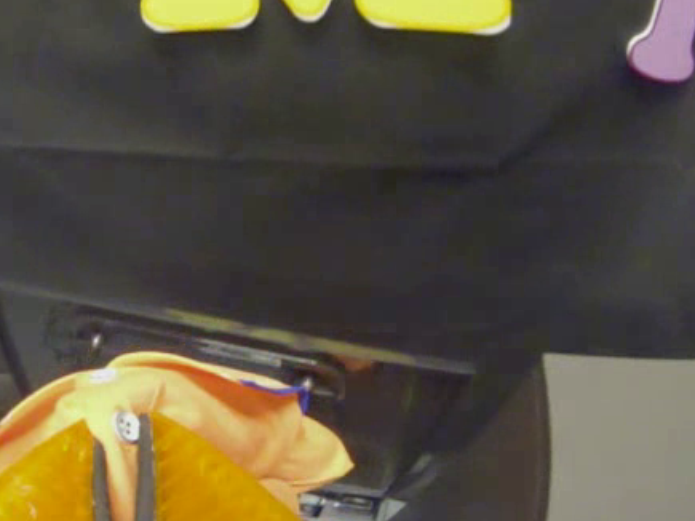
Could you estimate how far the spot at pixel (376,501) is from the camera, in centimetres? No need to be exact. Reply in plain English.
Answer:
Estimated at 43 centimetres.
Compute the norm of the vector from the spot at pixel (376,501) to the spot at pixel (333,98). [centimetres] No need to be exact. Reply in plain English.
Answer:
My estimate is 44 centimetres.
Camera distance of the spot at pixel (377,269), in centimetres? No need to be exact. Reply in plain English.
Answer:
65 centimetres.
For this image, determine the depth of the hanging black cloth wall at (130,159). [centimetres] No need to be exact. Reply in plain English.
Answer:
Roughly 54 centimetres.
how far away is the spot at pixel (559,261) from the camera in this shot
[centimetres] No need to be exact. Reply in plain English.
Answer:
Roughly 67 centimetres from the viewpoint.
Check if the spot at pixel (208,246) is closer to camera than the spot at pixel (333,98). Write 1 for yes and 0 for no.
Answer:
0
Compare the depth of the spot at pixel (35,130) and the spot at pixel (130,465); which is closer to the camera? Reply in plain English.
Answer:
That would be the spot at pixel (130,465).
